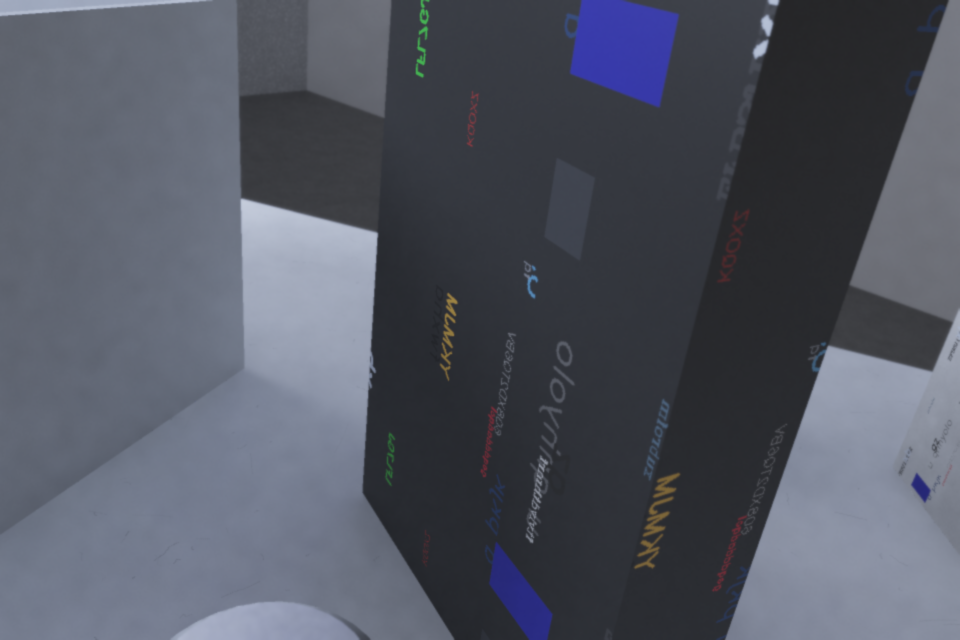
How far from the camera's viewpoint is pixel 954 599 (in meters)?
0.399

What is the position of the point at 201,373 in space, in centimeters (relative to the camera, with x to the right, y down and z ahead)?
(-16.3, 3.1, 47.4)

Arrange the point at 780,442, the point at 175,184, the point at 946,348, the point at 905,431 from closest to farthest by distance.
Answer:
the point at 780,442 → the point at 175,184 → the point at 946,348 → the point at 905,431

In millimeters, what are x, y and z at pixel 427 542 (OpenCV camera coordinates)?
(-23, 97, 353)

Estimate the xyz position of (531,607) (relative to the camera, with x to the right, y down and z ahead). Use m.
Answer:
(0.018, 0.099, 0.281)

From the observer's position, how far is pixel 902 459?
487mm

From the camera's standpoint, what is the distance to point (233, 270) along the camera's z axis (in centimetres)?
47.6

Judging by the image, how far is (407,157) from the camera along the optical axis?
31.8 centimetres

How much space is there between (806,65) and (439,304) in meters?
0.169

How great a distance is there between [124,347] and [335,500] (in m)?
0.131

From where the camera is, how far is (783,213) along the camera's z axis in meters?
0.191

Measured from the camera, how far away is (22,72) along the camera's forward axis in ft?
1.033

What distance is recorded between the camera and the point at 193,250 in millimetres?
438

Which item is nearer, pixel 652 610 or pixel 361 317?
pixel 652 610

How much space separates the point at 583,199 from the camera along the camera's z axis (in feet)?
0.736

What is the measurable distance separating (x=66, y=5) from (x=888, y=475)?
54.8 centimetres

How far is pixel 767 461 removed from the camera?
0.239m

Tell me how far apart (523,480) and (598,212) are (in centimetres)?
10.1

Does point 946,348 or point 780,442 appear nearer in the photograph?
point 780,442

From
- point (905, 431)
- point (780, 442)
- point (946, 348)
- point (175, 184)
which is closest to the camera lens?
point (780, 442)

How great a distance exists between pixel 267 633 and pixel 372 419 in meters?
0.220

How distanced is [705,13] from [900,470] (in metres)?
0.403

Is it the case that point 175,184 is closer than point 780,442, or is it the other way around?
point 780,442
